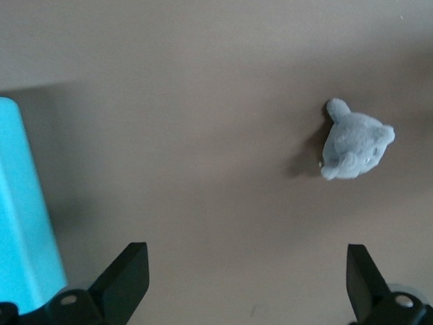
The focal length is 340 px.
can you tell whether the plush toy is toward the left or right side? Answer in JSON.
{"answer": "right"}
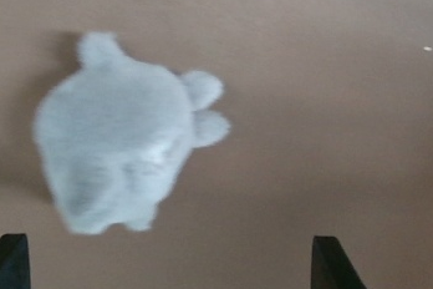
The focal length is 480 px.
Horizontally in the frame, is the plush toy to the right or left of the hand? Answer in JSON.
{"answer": "left"}
